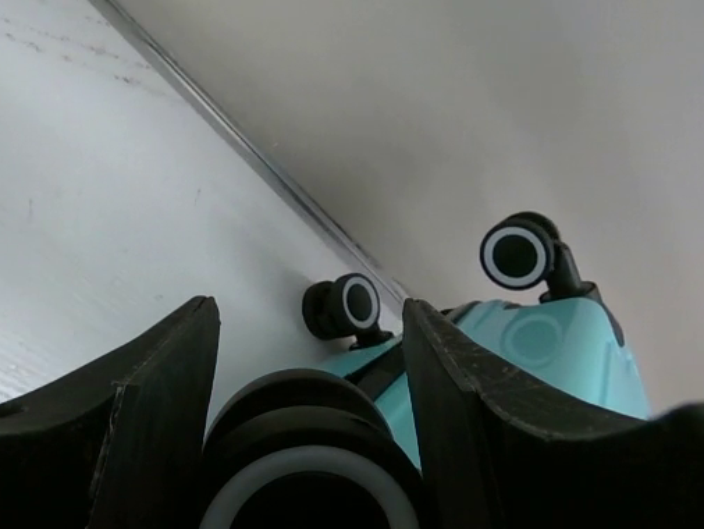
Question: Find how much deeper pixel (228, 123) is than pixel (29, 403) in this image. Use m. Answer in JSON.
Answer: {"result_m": 0.402}

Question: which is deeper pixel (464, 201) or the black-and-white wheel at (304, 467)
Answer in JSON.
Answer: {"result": "pixel (464, 201)"}

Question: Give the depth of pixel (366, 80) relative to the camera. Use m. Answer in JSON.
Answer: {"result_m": 0.443}

